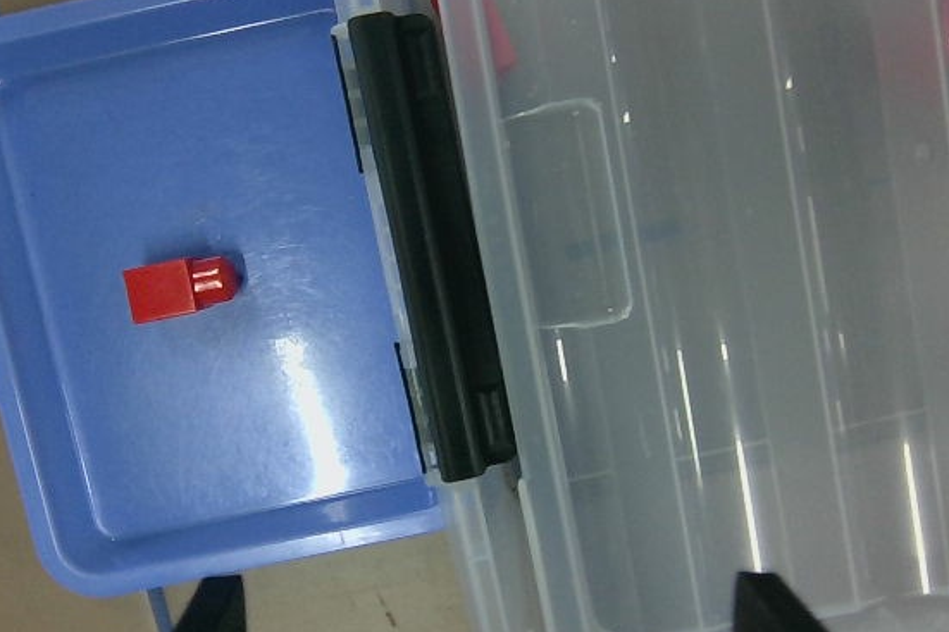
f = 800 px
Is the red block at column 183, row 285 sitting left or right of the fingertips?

left

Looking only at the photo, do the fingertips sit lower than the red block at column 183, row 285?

yes

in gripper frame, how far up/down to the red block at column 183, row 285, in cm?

3.3 cm up

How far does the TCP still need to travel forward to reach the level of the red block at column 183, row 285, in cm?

28.8 cm

